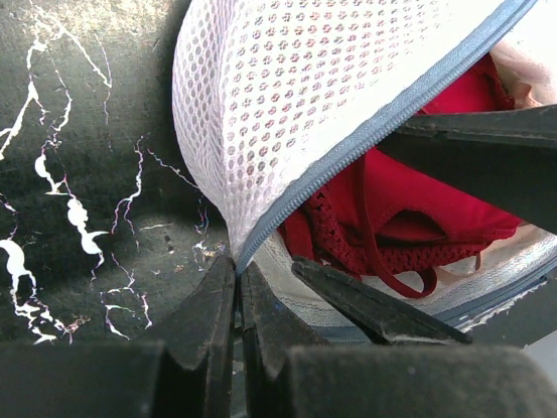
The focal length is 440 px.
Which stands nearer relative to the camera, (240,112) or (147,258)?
(240,112)

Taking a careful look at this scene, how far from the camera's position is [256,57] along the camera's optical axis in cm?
12.0

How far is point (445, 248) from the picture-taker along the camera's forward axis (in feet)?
0.580

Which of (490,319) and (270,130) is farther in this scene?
(490,319)

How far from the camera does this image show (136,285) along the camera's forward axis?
21.7 centimetres

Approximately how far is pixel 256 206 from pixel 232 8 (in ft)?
0.208

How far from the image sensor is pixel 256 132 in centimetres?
11.8

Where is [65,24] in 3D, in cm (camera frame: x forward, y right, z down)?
(17.8, -9.0, -7.9)

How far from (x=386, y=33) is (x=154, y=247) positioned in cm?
14.9

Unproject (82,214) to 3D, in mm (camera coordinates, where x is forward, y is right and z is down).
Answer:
(197, -92, 2)

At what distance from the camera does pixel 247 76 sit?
4.73 inches

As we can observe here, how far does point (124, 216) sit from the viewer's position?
0.207 meters

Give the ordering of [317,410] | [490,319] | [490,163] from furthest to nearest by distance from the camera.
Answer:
[490,319] → [490,163] → [317,410]

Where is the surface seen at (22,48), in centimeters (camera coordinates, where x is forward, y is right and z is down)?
(17.3, -10.7, -6.7)

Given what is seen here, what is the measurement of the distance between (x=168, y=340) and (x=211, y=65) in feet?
0.326

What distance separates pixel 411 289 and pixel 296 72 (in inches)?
3.77

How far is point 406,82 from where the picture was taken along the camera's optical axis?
11.6cm

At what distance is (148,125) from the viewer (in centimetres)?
20.3

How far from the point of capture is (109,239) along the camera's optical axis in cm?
20.6

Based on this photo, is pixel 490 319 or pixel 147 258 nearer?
pixel 147 258

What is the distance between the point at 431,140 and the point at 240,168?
5.1cm

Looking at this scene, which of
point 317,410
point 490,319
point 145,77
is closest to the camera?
point 317,410

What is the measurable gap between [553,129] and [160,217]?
168 millimetres
